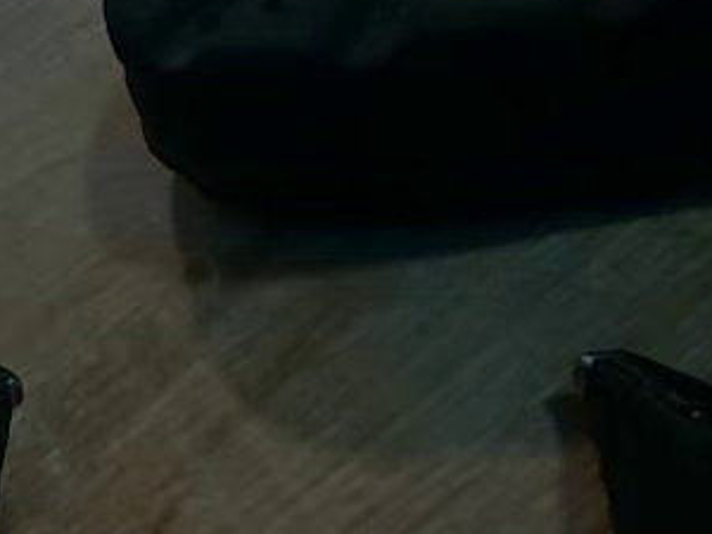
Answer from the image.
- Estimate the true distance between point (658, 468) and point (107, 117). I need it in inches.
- 4.7 in
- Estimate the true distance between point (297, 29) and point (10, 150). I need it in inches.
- 3.2 in
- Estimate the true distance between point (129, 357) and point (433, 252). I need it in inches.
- 1.8 in
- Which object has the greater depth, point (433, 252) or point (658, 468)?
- point (433, 252)
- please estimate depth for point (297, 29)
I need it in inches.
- 4.8 in
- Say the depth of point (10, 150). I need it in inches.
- 7.1 in
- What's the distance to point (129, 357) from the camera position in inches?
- 5.6 in
